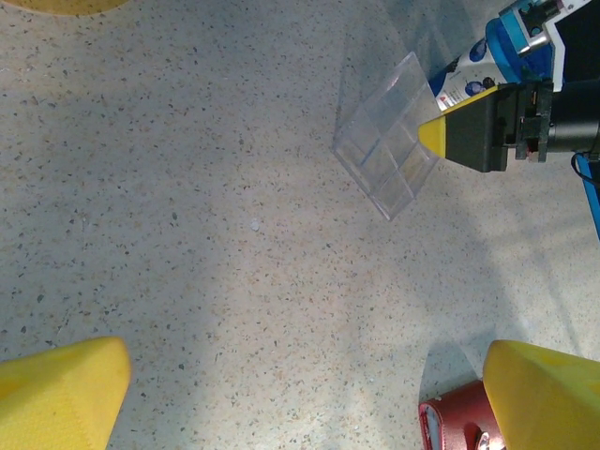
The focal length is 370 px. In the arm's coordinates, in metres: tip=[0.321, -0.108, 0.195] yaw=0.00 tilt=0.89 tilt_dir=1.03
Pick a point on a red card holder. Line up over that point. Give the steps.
Red card holder: at (457, 421)
Spot straight below the gripper: (160, 333)
Error right in the picture ≈ 0.268 m
Error up in the picture ≈ -0.081 m
Picture right, in the arm's axes = (cos(yaw), sin(yaw)) = (cos(0.00), sin(0.00)) = (1.000, 0.000)
Picture up, in the arm's axes = (-sin(yaw), cos(yaw)) = (0.000, 1.000)
Move = error right · picture right + error up · picture up = 0.268 · (1.000, 0.000) + (-0.081) · (0.000, 1.000) = (0.268, -0.081) m
Target = tip + move = (0.321, -0.108) + (0.268, -0.081) = (0.589, -0.189) m
Length of the move = √(0.268² + (-0.081)²) = 0.280 m
Lined up to begin with (within 0.02 m)? 0.280 ≥ 0.02, so no
